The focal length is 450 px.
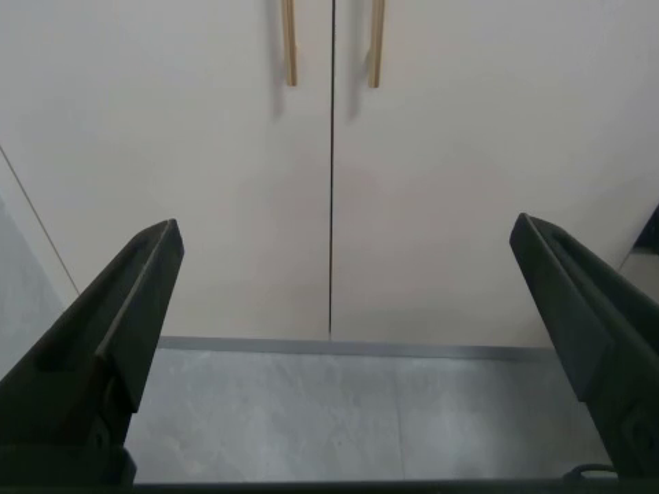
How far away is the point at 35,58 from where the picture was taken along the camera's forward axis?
0.441 meters

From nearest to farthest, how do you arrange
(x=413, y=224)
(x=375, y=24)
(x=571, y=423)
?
(x=375, y=24) → (x=413, y=224) → (x=571, y=423)

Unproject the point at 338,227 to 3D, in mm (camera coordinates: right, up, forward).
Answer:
(12, 27, 600)

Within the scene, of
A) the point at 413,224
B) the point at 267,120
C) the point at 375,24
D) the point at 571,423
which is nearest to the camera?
the point at 375,24

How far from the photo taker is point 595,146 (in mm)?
509

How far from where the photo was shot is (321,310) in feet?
2.393

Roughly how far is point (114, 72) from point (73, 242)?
0.282 meters

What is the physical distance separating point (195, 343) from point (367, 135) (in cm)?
60.9

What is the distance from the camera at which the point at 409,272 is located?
0.662 m

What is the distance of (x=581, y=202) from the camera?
1.852 ft

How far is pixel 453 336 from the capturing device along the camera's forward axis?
2.546ft

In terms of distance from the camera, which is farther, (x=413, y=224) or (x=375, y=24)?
(x=413, y=224)

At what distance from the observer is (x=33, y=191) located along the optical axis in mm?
557

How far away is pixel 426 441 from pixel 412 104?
58.4cm

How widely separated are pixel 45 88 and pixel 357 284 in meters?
0.470

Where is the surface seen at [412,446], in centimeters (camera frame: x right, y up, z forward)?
(14.4, -34.8, 77.1)

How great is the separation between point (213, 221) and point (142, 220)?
0.097 m

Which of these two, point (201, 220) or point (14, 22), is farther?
point (201, 220)

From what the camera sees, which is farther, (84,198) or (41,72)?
(84,198)

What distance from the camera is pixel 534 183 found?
0.546 m

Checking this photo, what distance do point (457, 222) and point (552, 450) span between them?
0.471 meters

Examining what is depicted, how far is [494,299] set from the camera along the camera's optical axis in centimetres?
70.5

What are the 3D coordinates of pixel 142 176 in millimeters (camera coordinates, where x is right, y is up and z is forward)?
(-232, 88, 543)
